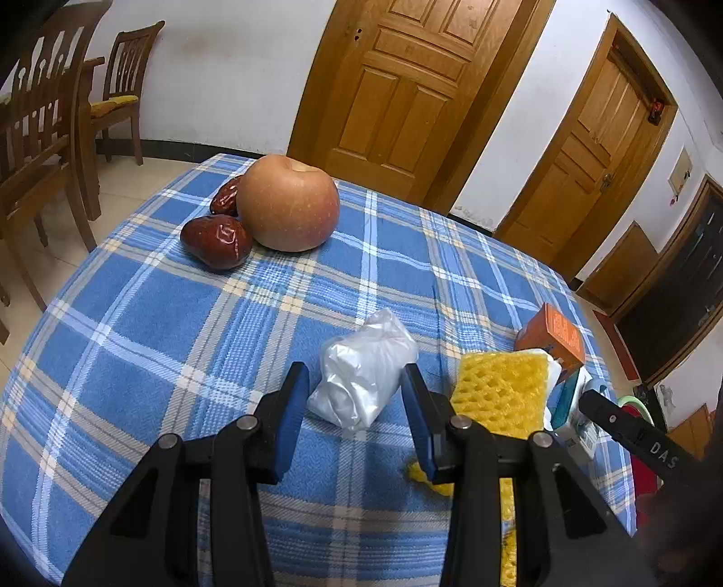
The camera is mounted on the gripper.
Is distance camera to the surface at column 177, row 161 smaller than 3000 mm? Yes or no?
Yes

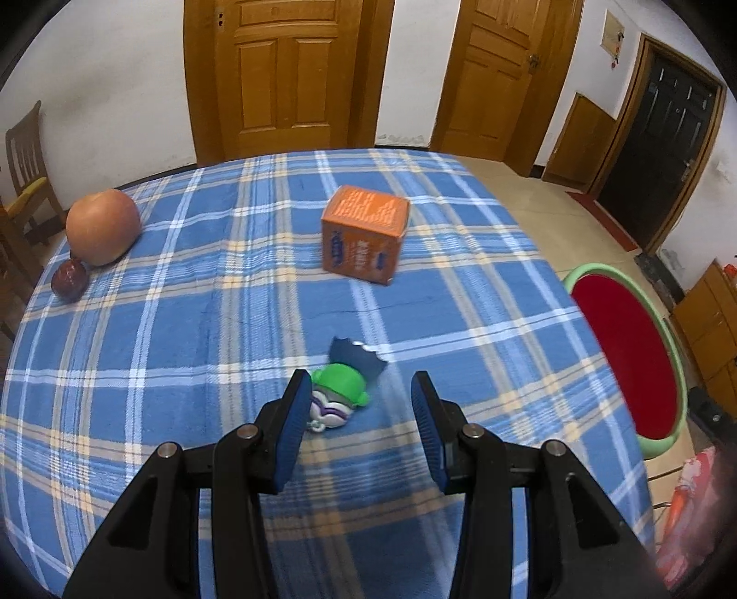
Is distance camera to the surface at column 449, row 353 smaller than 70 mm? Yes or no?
No

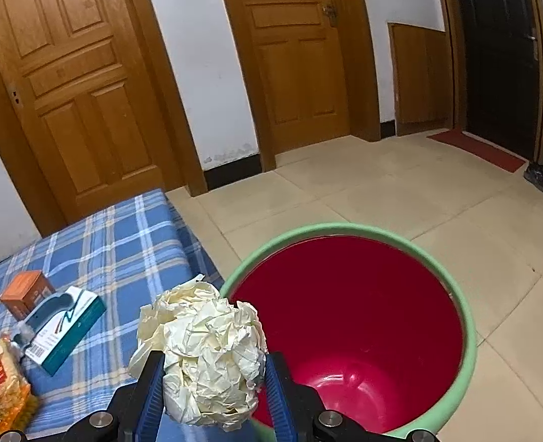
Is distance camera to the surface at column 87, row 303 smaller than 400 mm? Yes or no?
Yes

